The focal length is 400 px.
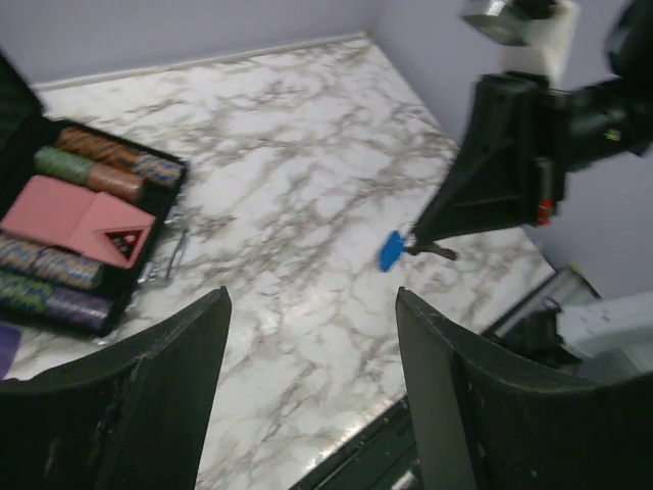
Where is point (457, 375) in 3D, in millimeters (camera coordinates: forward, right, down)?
(79, 26, 25)

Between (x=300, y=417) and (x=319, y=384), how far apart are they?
5.3 centimetres

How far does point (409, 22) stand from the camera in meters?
0.94

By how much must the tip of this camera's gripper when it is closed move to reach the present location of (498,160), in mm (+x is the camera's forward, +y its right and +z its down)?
(126, 123, -80)

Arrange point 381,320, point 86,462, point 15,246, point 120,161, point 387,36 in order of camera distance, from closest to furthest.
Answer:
point 86,462 → point 15,246 → point 120,161 → point 381,320 → point 387,36

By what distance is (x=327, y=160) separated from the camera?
771 millimetres

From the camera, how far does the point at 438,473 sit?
0.310 ft

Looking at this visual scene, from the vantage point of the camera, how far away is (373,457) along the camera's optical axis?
56.1 centimetres

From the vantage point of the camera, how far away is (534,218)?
0.942 ft

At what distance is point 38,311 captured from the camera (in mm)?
466

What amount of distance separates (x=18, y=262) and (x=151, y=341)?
1.666ft

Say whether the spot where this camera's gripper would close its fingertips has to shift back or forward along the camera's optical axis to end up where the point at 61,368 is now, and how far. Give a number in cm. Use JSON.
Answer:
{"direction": "back", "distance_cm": 7.0}

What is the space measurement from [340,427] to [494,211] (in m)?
0.40

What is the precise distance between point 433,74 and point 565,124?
779 mm

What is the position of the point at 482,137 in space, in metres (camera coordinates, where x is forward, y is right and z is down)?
(0.278, 0.107, -0.079)

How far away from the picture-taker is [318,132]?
0.80m

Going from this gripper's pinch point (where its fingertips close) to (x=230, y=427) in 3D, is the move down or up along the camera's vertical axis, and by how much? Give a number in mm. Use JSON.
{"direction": "down", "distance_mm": 212}

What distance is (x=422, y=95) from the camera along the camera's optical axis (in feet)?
3.24

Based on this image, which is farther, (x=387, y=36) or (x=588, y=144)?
(x=387, y=36)

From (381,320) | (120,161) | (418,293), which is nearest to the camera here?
(120,161)

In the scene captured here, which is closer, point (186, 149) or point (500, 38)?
point (500, 38)

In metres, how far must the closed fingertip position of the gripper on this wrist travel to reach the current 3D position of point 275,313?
0.47

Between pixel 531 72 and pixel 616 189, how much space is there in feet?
2.05

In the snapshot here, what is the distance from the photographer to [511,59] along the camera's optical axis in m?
0.27

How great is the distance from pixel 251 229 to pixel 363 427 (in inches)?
13.72

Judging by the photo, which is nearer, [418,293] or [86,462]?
[86,462]

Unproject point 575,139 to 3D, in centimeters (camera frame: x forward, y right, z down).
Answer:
(26.6, 16.6, -7.4)
